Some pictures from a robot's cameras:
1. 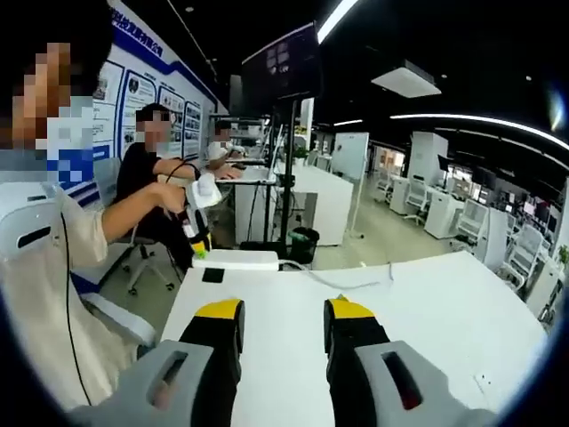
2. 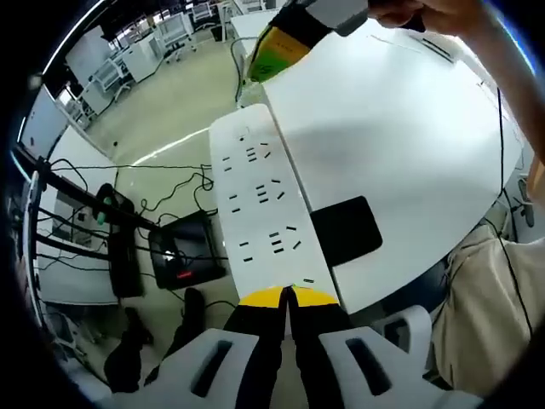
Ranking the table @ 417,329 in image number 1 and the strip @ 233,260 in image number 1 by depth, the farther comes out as the strip.
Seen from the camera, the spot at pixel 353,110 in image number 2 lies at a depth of 198 millimeters.
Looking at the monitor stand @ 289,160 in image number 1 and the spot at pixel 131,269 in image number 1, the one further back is the spot at pixel 131,269 in image number 1.
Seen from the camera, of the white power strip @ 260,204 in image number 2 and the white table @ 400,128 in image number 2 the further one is the white table.
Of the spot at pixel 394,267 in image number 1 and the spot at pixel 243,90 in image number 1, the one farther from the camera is the spot at pixel 243,90 in image number 1.
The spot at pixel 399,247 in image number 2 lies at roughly 140 millimeters from the camera.
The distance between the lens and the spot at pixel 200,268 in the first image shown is 427 millimeters.
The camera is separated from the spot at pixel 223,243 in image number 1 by 1985 millimeters.
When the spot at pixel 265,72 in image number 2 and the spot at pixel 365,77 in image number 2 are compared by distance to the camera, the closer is the spot at pixel 265,72 in image number 2.
